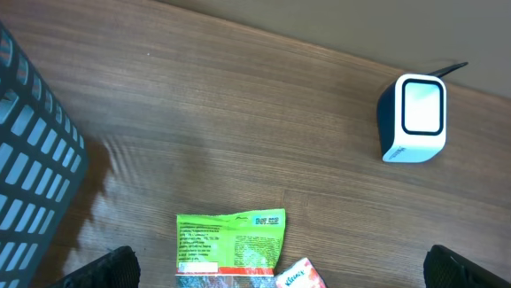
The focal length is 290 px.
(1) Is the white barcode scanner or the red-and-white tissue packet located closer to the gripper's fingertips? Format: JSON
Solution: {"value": "red-and-white tissue packet"}
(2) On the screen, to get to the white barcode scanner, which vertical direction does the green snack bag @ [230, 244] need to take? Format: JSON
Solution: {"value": "up"}
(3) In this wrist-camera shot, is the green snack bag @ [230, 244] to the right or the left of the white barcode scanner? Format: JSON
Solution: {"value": "left"}
